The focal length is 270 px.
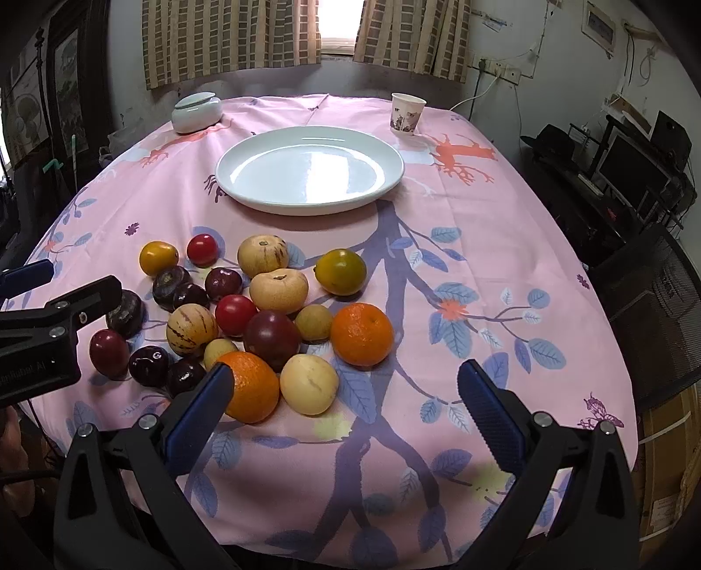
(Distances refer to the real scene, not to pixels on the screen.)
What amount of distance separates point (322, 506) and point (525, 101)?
61.19 inches

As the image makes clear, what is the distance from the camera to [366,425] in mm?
159

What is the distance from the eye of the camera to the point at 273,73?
3.026ft

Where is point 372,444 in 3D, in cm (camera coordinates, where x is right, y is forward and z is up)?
(1.5, 14.3, -9.6)

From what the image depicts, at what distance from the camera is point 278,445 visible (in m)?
0.133

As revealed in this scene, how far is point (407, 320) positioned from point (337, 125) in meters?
0.478

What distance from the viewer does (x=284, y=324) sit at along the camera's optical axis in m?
0.173

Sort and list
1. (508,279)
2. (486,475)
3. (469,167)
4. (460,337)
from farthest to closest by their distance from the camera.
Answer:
(469,167), (508,279), (460,337), (486,475)

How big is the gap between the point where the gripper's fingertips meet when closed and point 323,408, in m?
0.048

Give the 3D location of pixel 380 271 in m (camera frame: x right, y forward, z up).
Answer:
(0.031, 0.251, 0.014)

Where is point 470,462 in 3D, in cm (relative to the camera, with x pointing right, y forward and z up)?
(7.8, 13.1, -11.2)

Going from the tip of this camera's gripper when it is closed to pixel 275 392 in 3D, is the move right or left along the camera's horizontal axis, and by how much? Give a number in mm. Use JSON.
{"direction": "left", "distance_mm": 45}

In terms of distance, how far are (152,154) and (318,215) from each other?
0.472m

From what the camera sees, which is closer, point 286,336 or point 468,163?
point 286,336

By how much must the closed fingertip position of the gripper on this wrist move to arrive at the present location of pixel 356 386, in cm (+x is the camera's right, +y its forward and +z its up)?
(0.5, 5.2, -3.4)

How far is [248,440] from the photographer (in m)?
0.132

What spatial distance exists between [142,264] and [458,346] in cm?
30.0

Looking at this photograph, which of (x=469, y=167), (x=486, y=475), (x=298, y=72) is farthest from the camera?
(x=298, y=72)

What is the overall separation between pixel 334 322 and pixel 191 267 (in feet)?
0.530

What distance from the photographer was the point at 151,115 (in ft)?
3.236

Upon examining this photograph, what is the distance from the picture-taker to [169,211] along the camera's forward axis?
0.296 meters

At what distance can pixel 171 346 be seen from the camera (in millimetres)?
161

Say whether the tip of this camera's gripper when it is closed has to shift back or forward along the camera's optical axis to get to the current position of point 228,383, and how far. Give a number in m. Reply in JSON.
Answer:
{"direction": "back", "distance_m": 0.029}

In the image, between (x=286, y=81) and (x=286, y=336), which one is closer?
(x=286, y=336)

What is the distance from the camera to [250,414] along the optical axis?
141 millimetres

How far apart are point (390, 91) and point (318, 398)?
4.196ft

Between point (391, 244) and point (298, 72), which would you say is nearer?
point (391, 244)
